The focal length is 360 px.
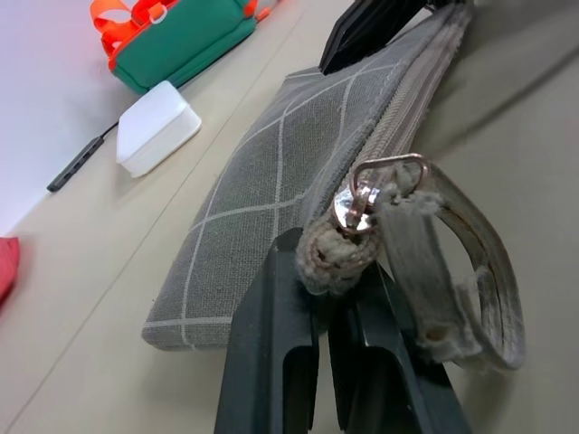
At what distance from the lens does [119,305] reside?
0.223 meters

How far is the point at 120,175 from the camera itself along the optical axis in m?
0.407

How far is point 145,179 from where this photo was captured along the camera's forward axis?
1.167ft

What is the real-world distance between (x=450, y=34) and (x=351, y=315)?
155mm

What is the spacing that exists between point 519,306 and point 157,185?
30.2 centimetres

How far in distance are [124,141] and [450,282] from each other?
0.371m

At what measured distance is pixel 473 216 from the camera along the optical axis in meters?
0.077

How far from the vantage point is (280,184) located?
132 millimetres

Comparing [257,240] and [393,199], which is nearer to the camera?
[393,199]

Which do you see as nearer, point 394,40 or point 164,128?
point 394,40

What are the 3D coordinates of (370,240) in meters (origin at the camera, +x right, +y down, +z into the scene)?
(0.015, 0.004, 0.064)

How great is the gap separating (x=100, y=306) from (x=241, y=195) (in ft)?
0.511

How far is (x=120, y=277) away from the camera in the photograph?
247mm

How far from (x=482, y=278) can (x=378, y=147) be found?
4.1cm

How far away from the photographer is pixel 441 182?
2.70 inches

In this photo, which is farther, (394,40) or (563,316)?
(394,40)

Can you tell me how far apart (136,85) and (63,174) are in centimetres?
17.2

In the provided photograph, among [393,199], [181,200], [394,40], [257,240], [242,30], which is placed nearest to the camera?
[393,199]

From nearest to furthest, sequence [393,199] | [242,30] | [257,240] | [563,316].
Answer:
1. [393,199]
2. [563,316]
3. [257,240]
4. [242,30]

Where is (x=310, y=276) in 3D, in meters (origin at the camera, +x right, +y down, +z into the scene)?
(0.004, 0.010, 0.064)

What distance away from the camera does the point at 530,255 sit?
10.4 centimetres

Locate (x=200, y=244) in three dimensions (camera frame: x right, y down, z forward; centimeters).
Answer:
(-3.4, 1.0, 13.7)

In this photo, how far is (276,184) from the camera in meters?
0.134
